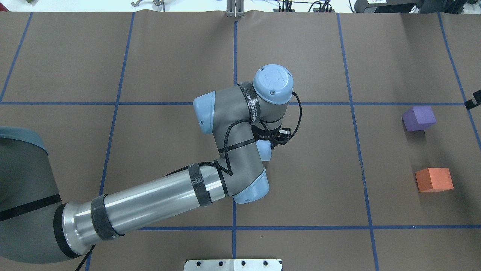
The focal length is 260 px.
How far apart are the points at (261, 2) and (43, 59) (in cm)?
90.5
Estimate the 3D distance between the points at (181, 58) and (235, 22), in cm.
25.9
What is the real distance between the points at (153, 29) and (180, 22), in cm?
10.8
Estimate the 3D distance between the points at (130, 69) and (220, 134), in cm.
61.9
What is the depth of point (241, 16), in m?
1.026
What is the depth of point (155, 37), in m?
0.992
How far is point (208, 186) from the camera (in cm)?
47.5
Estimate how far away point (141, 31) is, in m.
0.987
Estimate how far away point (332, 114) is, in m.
0.892
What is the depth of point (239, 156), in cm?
48.9
